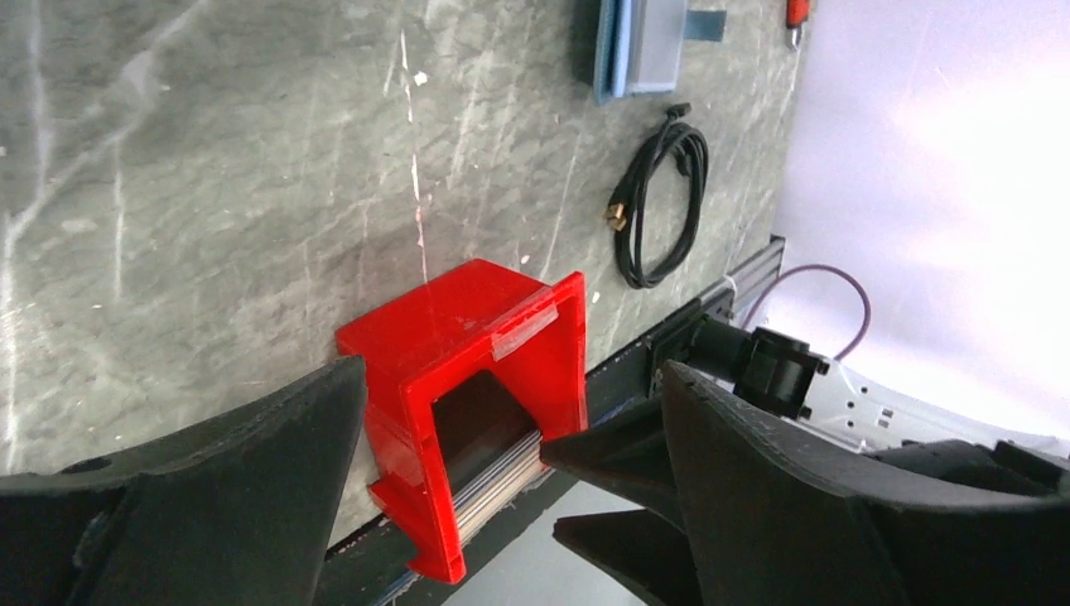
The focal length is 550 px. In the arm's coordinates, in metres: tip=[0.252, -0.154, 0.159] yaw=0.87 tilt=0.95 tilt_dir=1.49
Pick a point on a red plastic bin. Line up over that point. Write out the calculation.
Red plastic bin: at (485, 321)
Spot straight below the gripper: (265, 256)
Error right in the image ≈ 0.078 m
Error up in the image ≈ -0.040 m
Image right, in the arm's axes = (cos(yaw), sin(yaw)) = (cos(0.87), sin(0.87)) = (0.645, 0.764)
Image up, in the arm's axes = (-sin(yaw), cos(yaw)) = (-0.764, 0.645)
Move = error right * image right + error up * image up = 0.078 * (0.645, 0.764) + (-0.040) * (-0.764, 0.645) = (0.081, 0.034) m
Goal = tip + move = (0.252, -0.154) + (0.081, 0.034) = (0.333, -0.120) m
Distance to move = sqrt(0.081^2 + 0.034^2) = 0.088 m
Lined up already (within 0.02 m)? 0.088 >= 0.02, so no
